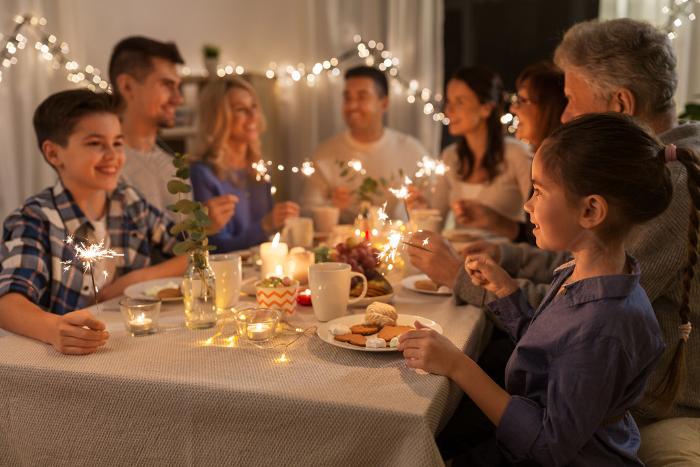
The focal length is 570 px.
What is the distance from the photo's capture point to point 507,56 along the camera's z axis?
13.1 feet

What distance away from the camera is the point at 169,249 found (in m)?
2.04

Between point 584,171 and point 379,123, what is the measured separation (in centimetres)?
266

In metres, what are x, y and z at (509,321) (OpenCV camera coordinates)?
(0.38, 0.21, 1.35)

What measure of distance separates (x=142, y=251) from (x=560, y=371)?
4.84 feet

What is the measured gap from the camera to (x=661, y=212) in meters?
1.05

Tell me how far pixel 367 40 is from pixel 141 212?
261cm

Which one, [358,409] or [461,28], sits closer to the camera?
[358,409]

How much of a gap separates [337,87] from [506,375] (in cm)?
342

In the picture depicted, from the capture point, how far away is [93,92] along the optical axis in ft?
6.06

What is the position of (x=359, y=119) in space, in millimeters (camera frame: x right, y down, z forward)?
(61, -699, 3506)

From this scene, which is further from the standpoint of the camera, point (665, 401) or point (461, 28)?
point (461, 28)

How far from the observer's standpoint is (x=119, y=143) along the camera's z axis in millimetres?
1863

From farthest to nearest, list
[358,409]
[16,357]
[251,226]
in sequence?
[251,226]
[16,357]
[358,409]

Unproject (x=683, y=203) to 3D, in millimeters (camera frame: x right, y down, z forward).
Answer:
(722, -65, 1238)

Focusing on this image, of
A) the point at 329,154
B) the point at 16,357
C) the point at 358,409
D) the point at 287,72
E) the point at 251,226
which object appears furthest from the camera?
the point at 287,72

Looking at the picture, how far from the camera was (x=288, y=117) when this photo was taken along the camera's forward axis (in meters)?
4.39

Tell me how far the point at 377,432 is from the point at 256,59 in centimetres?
406

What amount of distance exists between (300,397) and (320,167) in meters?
2.64

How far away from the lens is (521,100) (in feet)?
7.29

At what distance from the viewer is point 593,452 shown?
3.38 ft

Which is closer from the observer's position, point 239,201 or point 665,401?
point 665,401

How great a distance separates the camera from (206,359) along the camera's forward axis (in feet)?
3.74
